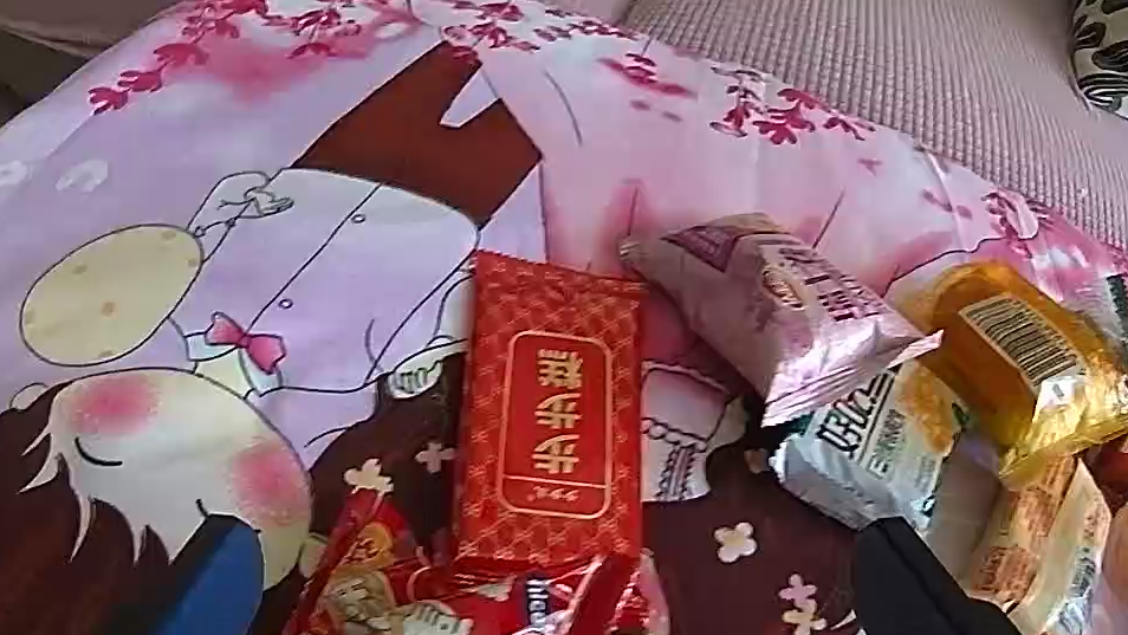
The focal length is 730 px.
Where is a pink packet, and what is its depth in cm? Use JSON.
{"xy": [793, 324], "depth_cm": 19.6}
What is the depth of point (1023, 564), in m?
0.18
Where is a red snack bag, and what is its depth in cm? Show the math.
Position in the image: (551, 394)
Edges: (463, 406), (640, 418)
Size in pixels = sqrt((640 - 463)**2 + (418 - 406)**2) = 177 px
Actual size ~ 5.3 cm
Depth = focal length * actual size / size in pixels = 730 * 5.3 / 177 = 21.9 cm
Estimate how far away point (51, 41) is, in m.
0.58
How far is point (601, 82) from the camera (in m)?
0.34
